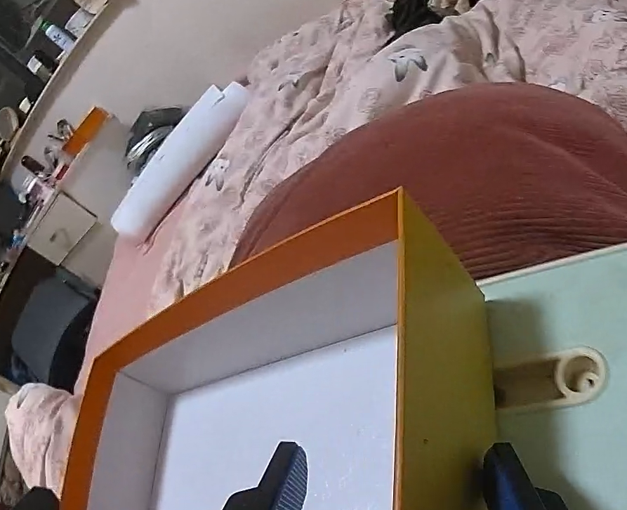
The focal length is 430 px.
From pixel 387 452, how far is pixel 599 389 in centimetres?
8.1

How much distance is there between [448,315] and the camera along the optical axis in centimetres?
12.7

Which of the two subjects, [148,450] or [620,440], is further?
[148,450]

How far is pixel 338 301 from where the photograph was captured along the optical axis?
0.575ft

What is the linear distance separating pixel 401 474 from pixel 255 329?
0.125 metres

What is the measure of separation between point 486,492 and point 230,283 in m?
0.126

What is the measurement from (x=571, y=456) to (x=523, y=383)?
3.1 centimetres

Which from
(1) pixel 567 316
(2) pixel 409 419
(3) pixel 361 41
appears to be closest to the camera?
(2) pixel 409 419

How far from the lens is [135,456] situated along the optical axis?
22.9 cm

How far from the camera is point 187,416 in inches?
9.43

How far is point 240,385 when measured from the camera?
8.78 inches

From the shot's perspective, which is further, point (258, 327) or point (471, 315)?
point (258, 327)

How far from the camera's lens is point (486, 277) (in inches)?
6.61

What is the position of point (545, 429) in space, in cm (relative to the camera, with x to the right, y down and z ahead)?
(7.4, 5.4, 11.6)

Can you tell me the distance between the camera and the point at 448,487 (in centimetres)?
9.2

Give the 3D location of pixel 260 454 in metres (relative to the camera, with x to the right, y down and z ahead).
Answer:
(-0.027, 0.091, 0.186)

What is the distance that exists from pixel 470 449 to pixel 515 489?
0.031 meters

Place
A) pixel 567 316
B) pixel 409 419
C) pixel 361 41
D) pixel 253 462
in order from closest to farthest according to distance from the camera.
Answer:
pixel 409 419
pixel 567 316
pixel 253 462
pixel 361 41

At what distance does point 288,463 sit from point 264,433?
105 mm

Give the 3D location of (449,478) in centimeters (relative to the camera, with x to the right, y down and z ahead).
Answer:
(3.3, 5.6, 9.4)

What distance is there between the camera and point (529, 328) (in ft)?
0.463

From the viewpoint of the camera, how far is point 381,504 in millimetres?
135

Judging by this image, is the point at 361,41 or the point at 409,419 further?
the point at 361,41
